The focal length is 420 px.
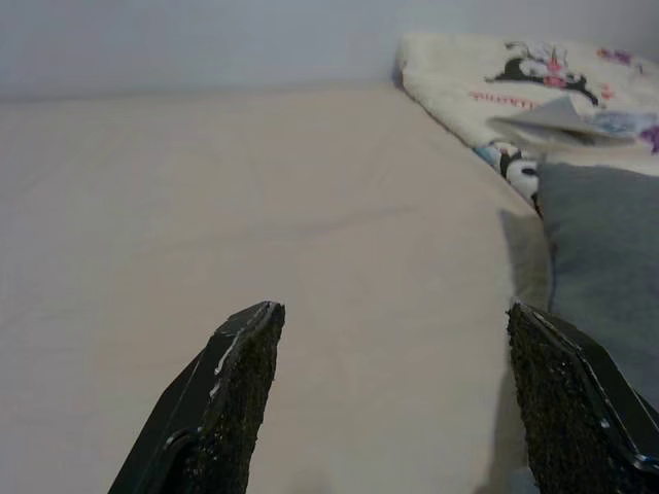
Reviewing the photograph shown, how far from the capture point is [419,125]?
0.72 m

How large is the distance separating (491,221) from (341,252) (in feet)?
0.62

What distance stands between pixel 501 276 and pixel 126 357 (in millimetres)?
346

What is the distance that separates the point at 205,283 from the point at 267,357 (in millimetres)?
302

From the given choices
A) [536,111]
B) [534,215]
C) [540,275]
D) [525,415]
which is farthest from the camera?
[536,111]

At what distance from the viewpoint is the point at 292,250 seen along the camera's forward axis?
429mm

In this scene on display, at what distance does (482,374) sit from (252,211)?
29.3 centimetres

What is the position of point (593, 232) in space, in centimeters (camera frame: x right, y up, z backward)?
(21.2, 1.2, -33.9)

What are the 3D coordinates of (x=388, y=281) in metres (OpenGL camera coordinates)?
(0.053, -0.033, -0.404)

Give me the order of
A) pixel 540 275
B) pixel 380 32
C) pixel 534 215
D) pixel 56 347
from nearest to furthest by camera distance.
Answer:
pixel 56 347
pixel 540 275
pixel 534 215
pixel 380 32

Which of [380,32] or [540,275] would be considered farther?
[380,32]

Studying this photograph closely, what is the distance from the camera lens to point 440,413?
0.30 meters

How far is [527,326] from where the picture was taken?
0.325ft

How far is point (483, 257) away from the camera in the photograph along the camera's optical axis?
439 millimetres

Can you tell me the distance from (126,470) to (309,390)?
257mm

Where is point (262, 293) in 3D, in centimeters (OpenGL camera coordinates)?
(-6.4, -4.2, -37.9)

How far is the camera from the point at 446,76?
0.81 metres

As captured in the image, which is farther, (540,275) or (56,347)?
(540,275)

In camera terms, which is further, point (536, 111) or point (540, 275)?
point (536, 111)

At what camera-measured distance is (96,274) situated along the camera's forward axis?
0.38 meters

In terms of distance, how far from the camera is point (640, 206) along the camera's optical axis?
0.34 metres

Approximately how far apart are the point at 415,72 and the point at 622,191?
0.56 metres

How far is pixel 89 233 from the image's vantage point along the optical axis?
0.43 meters
